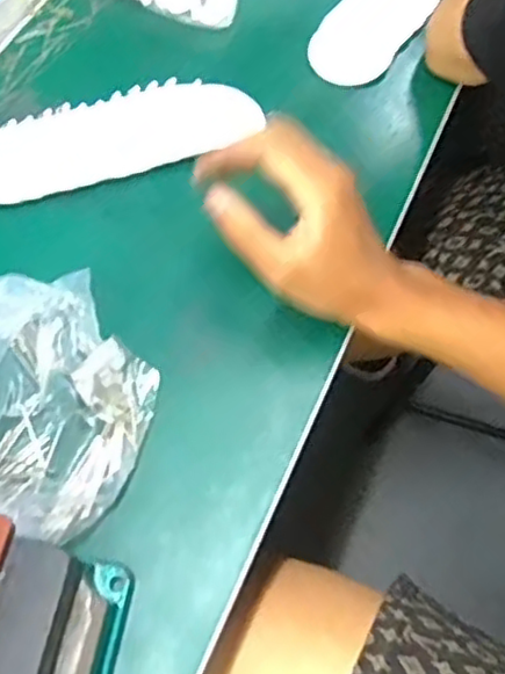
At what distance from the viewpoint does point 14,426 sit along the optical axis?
433mm

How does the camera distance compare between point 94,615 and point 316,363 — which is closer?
point 94,615

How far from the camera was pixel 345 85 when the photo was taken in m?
0.559

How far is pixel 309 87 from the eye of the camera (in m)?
0.561

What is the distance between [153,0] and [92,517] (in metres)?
0.414

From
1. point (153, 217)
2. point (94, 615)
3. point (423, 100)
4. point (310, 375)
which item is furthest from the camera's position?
point (423, 100)

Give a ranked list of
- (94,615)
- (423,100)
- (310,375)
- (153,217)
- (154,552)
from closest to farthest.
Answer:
(94,615) < (154,552) < (310,375) < (153,217) < (423,100)

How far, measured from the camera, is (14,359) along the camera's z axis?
45.2 cm

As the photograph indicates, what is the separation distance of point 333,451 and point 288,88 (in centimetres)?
76.1

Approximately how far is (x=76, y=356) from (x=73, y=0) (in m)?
0.326

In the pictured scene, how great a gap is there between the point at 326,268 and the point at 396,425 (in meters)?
0.837

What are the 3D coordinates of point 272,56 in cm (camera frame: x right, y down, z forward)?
(1.6, -22.1, 57.0)

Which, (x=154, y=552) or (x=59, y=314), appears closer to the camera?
(x=154, y=552)

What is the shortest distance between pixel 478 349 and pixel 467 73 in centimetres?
21.8

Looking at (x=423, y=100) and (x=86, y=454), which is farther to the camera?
(x=423, y=100)

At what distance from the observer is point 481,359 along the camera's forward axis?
43.3cm

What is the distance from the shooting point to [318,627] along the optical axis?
487 mm

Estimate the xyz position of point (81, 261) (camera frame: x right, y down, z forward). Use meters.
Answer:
(-0.114, -0.050, 0.493)

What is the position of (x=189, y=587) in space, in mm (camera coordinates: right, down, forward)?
(-33, 129, 403)

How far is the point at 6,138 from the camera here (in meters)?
0.500

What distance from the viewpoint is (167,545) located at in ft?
1.355

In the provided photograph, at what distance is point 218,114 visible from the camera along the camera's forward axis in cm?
52.2

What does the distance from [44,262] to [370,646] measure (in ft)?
1.046
